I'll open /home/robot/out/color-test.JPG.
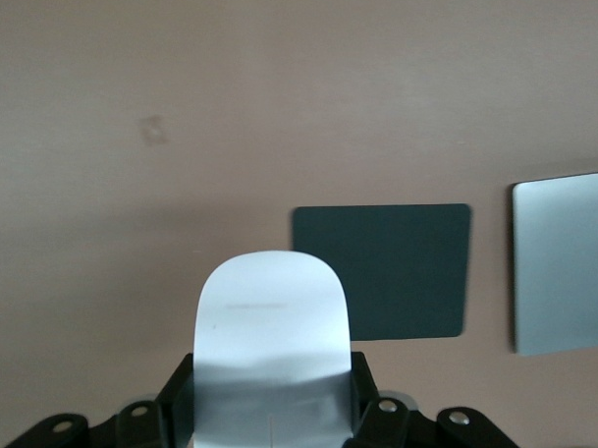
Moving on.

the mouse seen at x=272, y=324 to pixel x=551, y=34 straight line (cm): 45
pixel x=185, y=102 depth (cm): 40
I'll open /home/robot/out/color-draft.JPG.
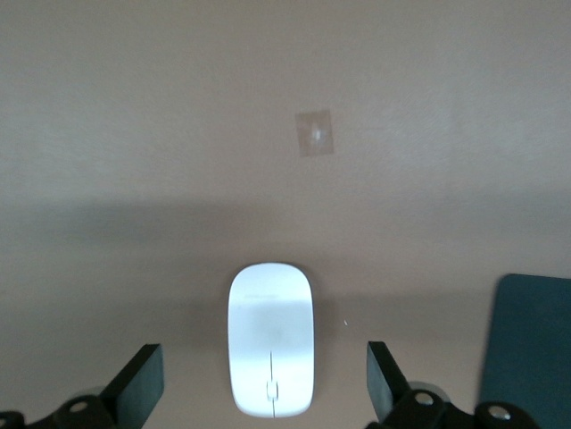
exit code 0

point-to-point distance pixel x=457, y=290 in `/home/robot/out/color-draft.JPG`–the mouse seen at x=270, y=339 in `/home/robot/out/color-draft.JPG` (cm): 14
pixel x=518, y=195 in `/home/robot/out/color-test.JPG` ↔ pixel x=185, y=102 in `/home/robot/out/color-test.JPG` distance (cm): 38
